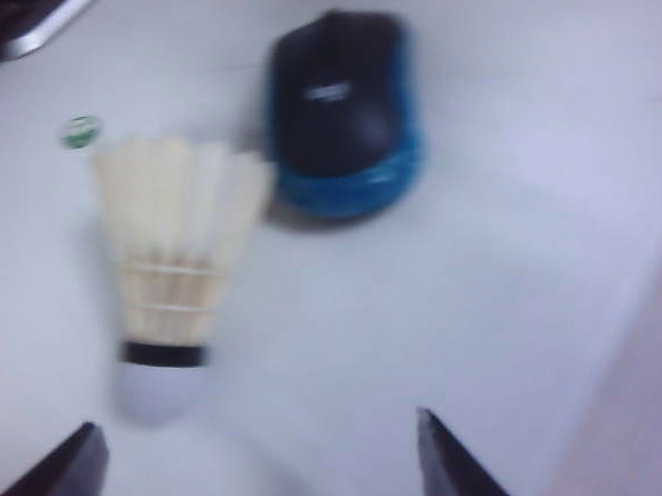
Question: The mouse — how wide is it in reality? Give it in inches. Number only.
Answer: 2.1

